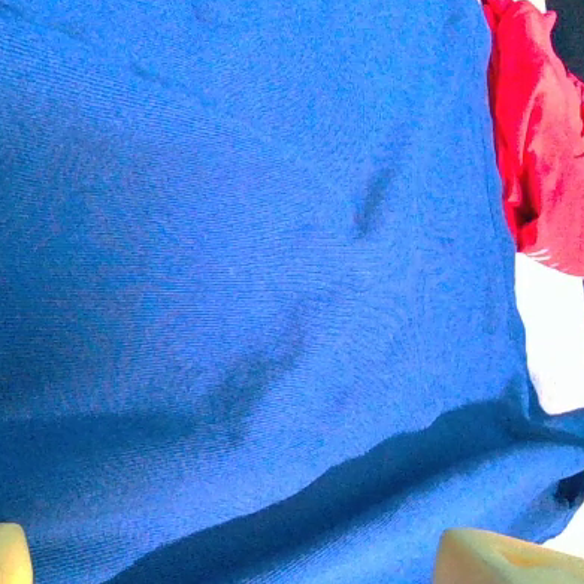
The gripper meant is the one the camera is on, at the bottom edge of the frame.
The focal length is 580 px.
To face the blue cloth located at column 133, row 274 head-on, the hand should translate 22 mm left and 28 mm up.
From where the picture was taken, the blue cloth located at column 133, row 274 is about 130 mm away.
